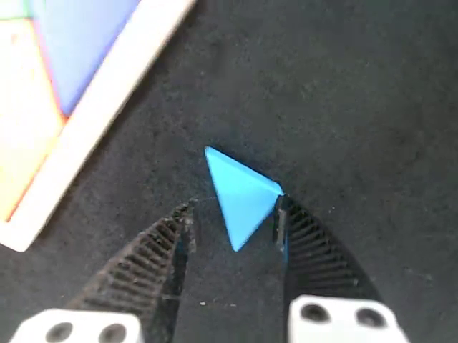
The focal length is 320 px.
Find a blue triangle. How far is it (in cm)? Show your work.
Position in the image: (247, 194)
Edges: (218, 199), (276, 183)
Apparent size = sqrt((276 - 218)^2 + (199 - 183)^2) = 60 px
True size ≈ 2.5 cm
Depth = focal length * true size / apparent size = 320 * 2.5 / 60 = 13.3 cm
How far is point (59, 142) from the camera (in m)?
0.122
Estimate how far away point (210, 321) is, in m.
0.168
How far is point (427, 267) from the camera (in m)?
0.164
